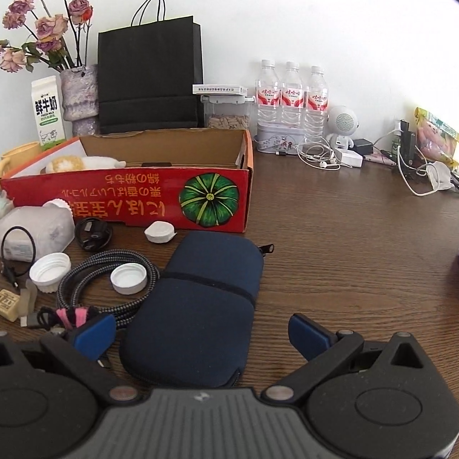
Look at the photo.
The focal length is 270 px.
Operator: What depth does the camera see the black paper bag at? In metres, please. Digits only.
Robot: 0.511
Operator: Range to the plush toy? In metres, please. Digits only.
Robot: 0.325
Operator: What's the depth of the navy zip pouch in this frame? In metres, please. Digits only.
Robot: 0.159
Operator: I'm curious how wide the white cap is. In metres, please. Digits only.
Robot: 0.030
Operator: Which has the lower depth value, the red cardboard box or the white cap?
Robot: white cap
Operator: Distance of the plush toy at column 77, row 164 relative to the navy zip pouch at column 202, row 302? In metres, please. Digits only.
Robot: 0.283
